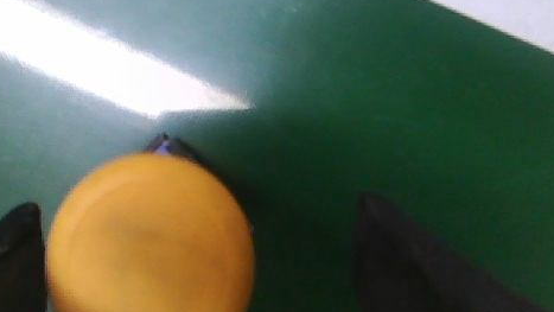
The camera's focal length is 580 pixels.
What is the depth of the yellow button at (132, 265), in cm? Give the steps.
Actual size: about 3.3 cm
Edge pixels: (48, 265), (253, 265)
Size in pixels = 253 - 48 = 205 px
Depth = focal length * actual size / size in pixels = 580 * 3.3 / 205 = 9.3 cm
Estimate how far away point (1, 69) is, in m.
0.184
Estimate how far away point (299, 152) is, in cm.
17.9
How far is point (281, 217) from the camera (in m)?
0.177
